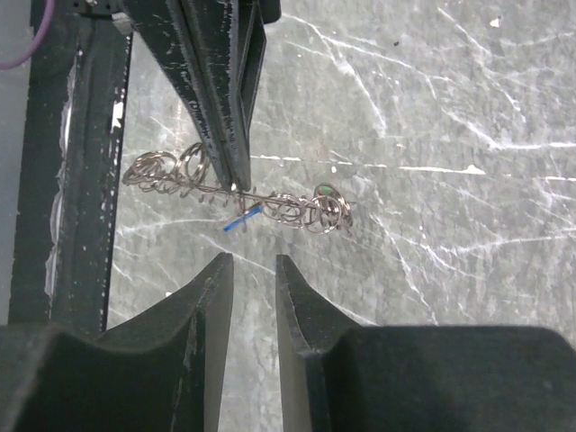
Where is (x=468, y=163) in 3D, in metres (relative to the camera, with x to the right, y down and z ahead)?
(0.211, -0.062, 0.468)

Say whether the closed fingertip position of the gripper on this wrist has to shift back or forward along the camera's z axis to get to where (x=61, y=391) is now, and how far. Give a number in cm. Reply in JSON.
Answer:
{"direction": "back", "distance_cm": 11.2}

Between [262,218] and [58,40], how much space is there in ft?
1.085

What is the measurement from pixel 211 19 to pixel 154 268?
1.236 feet

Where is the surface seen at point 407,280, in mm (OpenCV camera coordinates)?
(138, 75, 464)

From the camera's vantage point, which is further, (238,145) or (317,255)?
(317,255)

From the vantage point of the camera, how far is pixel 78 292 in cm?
45.2

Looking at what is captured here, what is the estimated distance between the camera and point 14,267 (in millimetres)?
449

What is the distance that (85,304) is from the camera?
0.452 m

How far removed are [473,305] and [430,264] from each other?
0.226 ft

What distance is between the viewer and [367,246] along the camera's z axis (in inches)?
18.25

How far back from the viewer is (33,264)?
0.449m

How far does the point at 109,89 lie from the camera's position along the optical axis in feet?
1.510

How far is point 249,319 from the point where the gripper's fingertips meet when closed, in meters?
0.328

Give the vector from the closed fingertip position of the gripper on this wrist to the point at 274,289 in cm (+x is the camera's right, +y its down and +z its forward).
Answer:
(-0.3, 6.8, 31.1)

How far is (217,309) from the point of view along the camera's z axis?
0.119 metres

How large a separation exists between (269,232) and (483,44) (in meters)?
0.339

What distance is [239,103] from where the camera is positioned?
6.36 inches

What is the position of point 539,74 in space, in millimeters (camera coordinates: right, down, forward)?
(296, -167, 473)

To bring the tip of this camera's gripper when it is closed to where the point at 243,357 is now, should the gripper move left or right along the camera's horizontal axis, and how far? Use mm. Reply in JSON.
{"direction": "left", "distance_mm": 39}

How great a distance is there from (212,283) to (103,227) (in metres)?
0.400

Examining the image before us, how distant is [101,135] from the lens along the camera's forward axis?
1.504ft

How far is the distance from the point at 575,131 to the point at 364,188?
0.256 m

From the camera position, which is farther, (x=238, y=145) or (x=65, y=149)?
(x=65, y=149)
